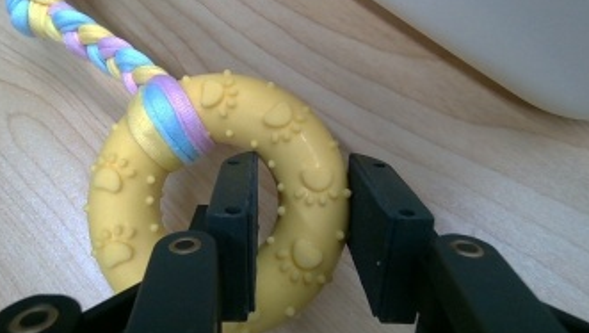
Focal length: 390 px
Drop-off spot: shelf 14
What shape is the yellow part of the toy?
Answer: A round ring
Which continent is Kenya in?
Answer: Kenya is in Africa.
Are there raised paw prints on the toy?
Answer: Yes, there are.
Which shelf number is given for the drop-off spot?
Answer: Shelf 14
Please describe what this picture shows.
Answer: A dark robot gripper has its fingers around one side of a yellow ring toy with a braided pastel rope, above a light wood-grain surface.
Which of pixel (233, 209) and pixel (390, 4) is at the front, depth-wise? Reply in plain English.
Answer: Of pixel (233, 209) and pixel (390, 4), the shallower in depth is pixel (233, 209).
What distance separates the braid at (95, 34) from the camera (centimetres)? Reply in plain English.
Answer: The depth of the braid at (95, 34) is 10.5 cm.
